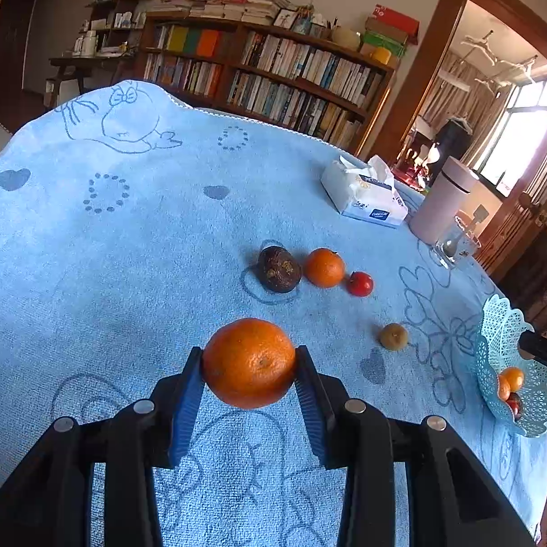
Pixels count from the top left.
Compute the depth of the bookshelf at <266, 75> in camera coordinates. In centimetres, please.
It's 115.5 cm away.

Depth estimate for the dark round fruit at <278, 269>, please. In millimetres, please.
Depth: 231 mm.

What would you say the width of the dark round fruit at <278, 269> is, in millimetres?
42 mm

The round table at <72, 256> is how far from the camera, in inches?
It's 7.6 in away.

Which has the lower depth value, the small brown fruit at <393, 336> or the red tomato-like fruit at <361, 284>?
The small brown fruit sits closer.

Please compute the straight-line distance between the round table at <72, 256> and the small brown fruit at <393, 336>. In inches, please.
It's about 11.3 in.

